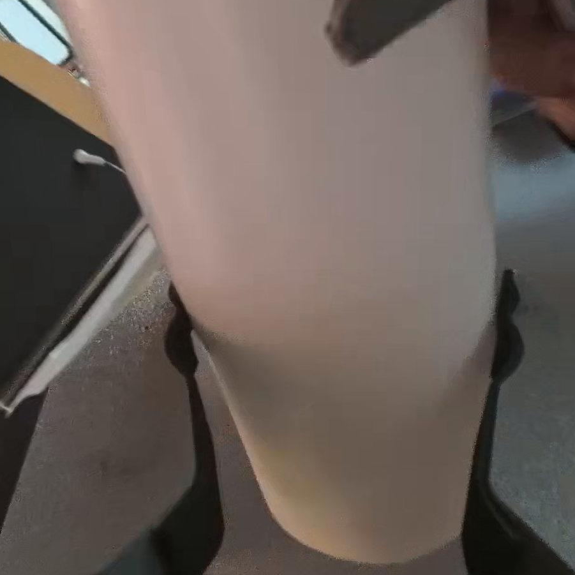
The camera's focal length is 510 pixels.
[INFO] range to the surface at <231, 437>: 36.3 cm
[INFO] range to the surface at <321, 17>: 6.9 cm
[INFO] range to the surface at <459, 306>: 9.7 cm
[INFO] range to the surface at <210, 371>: 43.1 cm
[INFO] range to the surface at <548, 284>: 28.3 cm
